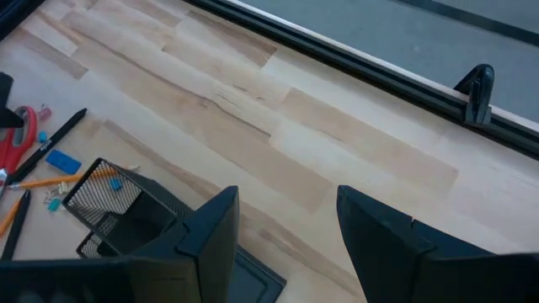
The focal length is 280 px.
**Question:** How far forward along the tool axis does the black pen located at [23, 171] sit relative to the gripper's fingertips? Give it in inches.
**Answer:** around 9.8 inches

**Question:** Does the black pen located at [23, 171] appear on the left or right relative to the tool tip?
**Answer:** left

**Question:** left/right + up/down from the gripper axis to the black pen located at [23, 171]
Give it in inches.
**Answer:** 13.9 inches left, 4.1 inches down

